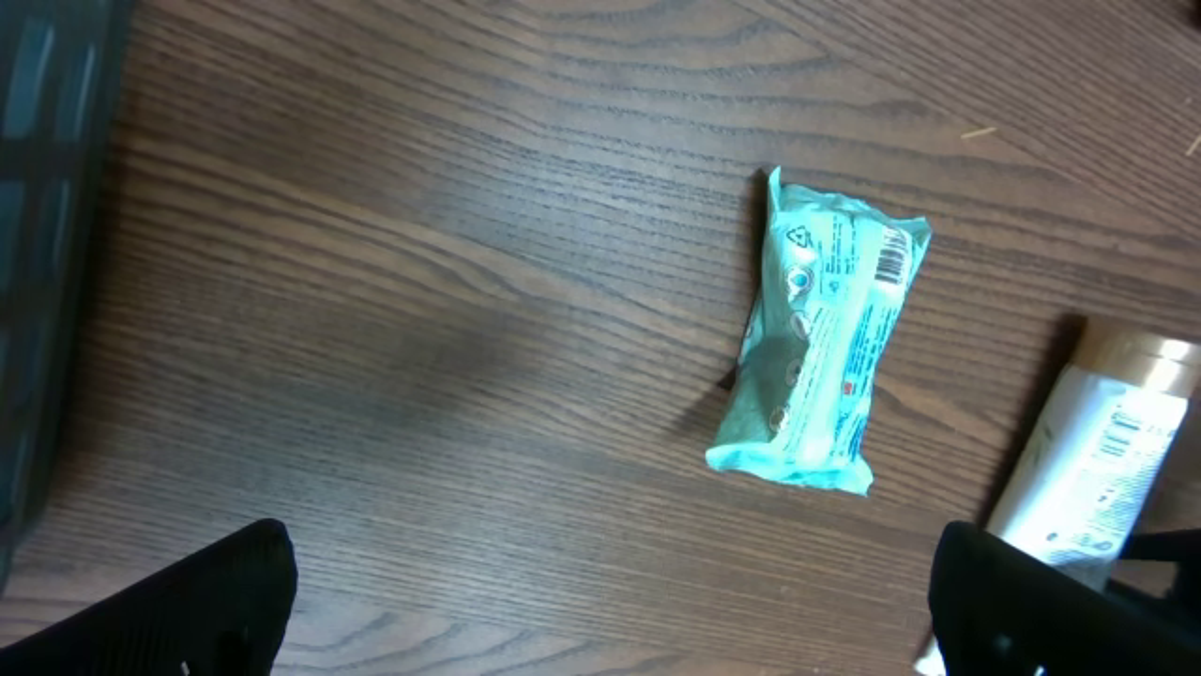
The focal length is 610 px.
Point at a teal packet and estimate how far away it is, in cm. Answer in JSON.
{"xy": [845, 252], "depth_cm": 24.0}
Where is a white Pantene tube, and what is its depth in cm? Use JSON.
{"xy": [1074, 496], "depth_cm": 30.2}
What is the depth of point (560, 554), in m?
0.273
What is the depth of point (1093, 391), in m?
0.294
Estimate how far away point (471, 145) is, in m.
0.227
